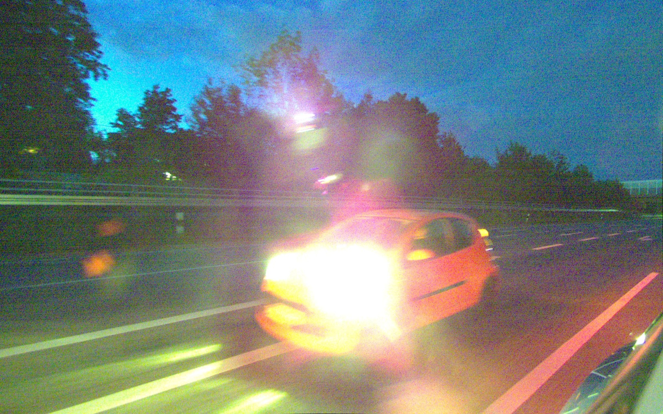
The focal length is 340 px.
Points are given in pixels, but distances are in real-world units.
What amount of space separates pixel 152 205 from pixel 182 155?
6863mm

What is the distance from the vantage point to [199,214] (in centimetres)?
1533

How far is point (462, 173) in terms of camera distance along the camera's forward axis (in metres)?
33.2

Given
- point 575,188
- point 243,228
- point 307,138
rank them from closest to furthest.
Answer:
point 243,228 < point 307,138 < point 575,188

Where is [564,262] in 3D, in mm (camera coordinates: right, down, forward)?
(6658, 1596, 9635)

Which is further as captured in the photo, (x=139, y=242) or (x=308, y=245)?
(x=139, y=242)

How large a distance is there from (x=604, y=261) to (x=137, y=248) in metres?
14.1

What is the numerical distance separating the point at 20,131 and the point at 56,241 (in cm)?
679

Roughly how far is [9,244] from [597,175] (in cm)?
8488

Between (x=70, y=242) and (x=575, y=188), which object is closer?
(x=70, y=242)

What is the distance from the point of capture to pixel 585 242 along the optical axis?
15.6m

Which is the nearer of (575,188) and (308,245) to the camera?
(308,245)

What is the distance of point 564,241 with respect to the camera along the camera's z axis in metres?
15.6

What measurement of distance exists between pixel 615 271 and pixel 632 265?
1600mm

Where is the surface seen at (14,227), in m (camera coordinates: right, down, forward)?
(-9.23, 0.70, 10.12)

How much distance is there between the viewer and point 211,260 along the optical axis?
933 centimetres

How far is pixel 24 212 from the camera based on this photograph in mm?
13030

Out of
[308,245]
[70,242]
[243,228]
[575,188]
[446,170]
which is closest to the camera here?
[308,245]

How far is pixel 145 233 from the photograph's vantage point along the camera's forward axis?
39.7 ft

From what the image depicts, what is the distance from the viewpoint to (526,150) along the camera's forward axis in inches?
1912

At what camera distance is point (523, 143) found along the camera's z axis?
4986 cm

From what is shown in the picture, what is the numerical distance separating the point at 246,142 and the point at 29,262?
38.4 feet

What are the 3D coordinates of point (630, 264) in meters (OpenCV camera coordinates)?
(8.60, 1.67, 9.73)
